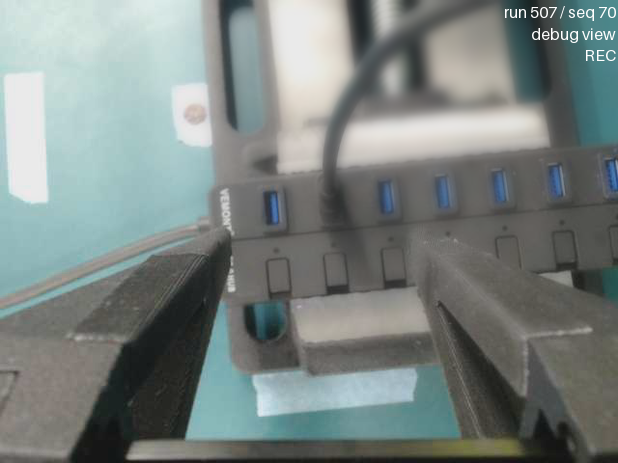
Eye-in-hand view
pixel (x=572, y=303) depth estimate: 9 cm
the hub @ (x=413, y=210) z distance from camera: 23 cm
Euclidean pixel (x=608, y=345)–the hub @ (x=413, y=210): 15 cm
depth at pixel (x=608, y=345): 8 cm
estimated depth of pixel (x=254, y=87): 29 cm
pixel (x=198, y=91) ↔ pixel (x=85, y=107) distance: 5 cm
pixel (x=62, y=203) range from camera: 29 cm
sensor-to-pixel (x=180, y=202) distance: 29 cm
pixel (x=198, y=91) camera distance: 29 cm
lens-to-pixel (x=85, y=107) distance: 29 cm
